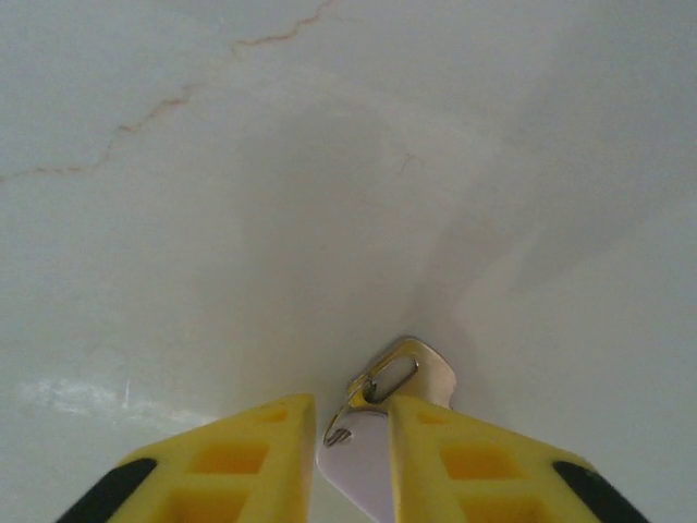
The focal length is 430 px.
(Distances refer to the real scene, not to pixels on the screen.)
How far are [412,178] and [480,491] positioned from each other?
0.061 metres

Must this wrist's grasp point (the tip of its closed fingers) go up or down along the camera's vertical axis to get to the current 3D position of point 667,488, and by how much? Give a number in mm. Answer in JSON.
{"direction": "down", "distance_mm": 29}

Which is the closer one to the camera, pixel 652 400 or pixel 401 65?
pixel 401 65

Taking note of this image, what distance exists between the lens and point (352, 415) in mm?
103

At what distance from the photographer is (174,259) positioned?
0.093 meters

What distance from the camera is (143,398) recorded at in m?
0.099

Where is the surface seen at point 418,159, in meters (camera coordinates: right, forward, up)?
(0.016, 0.093, 0.022)

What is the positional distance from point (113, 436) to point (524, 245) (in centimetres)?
10.6

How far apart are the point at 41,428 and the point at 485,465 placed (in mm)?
98

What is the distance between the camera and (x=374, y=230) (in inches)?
3.75

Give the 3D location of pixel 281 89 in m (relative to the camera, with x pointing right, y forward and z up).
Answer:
(-0.013, 0.088, 0.035)

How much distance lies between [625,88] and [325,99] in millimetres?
66

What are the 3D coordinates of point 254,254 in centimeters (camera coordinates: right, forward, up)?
(-2.0, 9.4, 0.2)

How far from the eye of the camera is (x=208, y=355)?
0.098 meters

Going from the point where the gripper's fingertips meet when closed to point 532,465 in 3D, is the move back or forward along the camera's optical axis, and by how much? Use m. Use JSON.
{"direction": "back", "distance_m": 0.030}

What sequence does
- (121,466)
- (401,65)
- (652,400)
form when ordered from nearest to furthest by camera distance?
1. (121,466)
2. (401,65)
3. (652,400)

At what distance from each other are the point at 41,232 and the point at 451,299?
0.091m

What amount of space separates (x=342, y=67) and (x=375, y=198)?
1.10 inches

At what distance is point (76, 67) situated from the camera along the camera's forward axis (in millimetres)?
84

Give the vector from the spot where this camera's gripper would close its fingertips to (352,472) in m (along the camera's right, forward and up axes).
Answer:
(0.000, 0.014, -0.020)

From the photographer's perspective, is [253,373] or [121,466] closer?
[121,466]

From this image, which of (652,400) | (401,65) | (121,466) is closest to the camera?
(121,466)

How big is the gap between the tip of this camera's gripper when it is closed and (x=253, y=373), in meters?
0.025

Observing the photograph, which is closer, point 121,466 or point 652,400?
point 121,466

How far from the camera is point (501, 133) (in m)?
0.093

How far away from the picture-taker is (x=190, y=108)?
0.285ft

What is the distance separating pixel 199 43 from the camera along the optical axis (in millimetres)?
85
